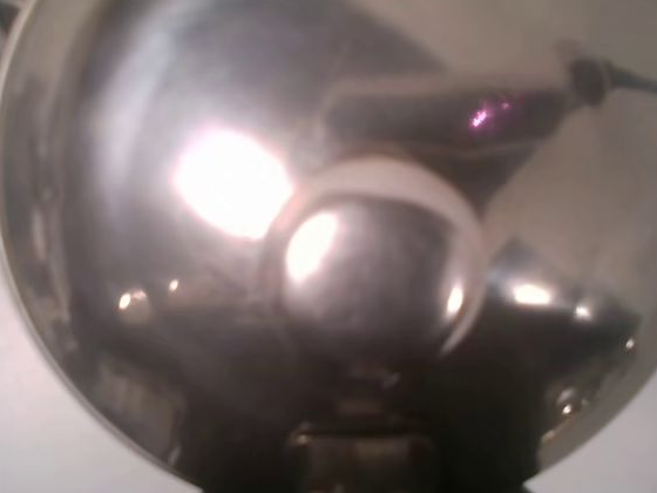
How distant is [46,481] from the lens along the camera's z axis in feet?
0.670

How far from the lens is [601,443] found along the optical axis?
213 millimetres

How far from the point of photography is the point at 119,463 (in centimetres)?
20.5

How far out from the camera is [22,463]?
203 millimetres

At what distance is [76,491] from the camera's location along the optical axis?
205 millimetres

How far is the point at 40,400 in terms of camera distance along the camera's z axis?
0.663ft

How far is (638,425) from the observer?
0.698 ft

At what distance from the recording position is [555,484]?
21.4 cm

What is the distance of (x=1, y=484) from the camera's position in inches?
8.01
